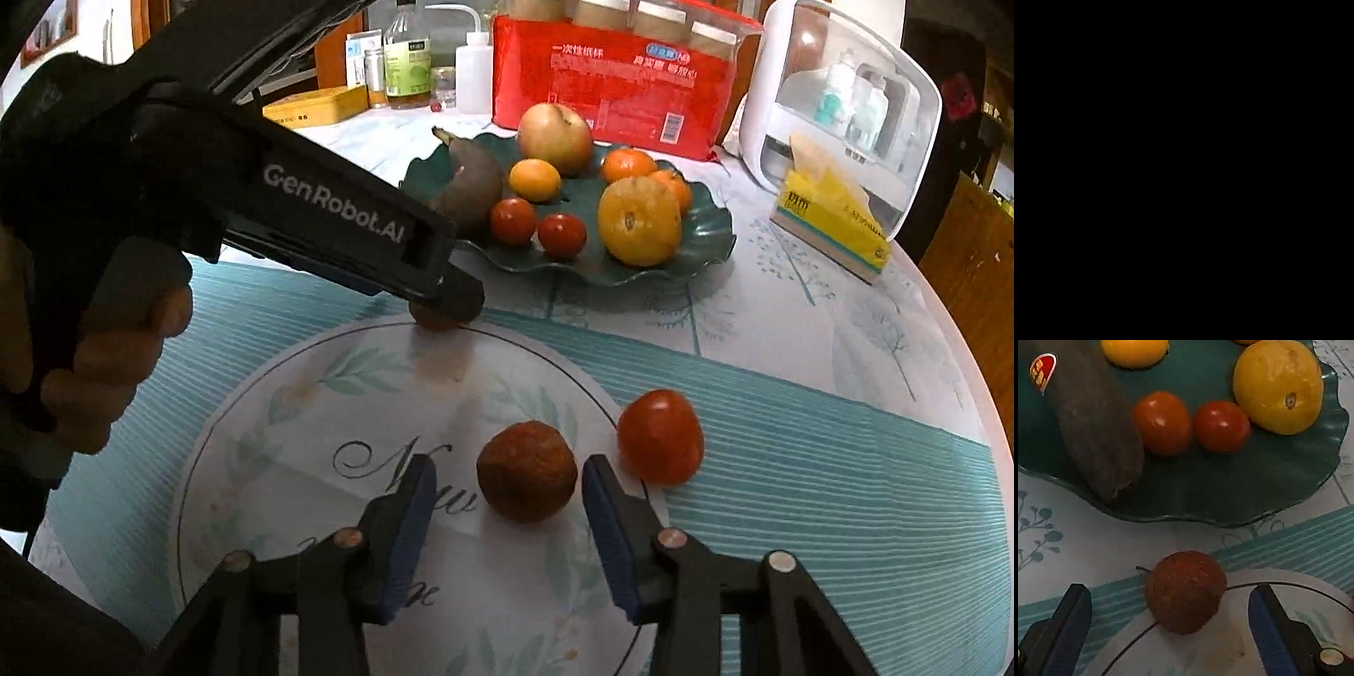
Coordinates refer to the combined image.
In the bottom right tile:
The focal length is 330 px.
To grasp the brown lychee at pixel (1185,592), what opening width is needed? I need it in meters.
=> 0.032m
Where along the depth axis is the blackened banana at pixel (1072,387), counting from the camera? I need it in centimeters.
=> 12.6cm
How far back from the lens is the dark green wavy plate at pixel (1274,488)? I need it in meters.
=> 0.154m
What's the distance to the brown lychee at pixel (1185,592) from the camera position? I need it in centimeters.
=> 11.3cm
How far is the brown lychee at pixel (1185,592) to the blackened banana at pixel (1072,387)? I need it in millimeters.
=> 93mm
